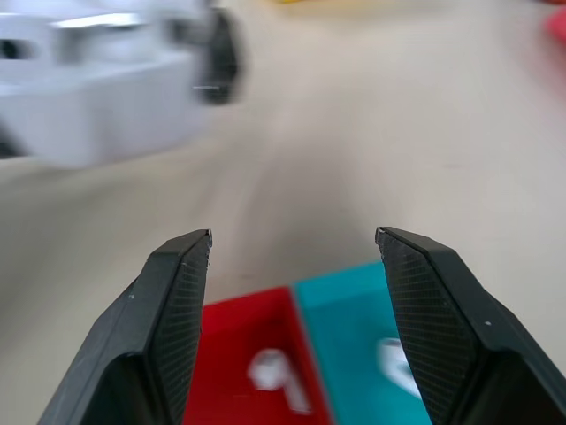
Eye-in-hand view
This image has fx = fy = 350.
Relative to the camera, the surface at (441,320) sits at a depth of 2.6 inches.
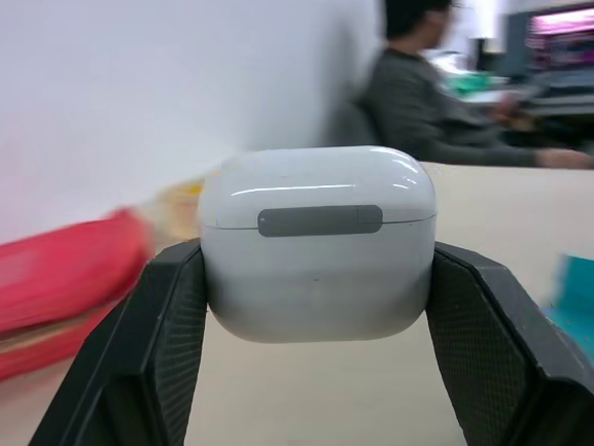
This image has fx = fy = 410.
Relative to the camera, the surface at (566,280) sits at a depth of 11.7 inches.
